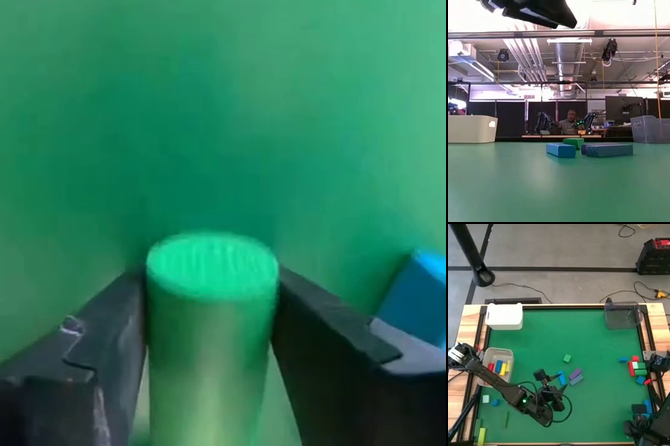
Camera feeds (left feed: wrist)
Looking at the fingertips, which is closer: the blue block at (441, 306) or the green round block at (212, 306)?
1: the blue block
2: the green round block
2: the green round block
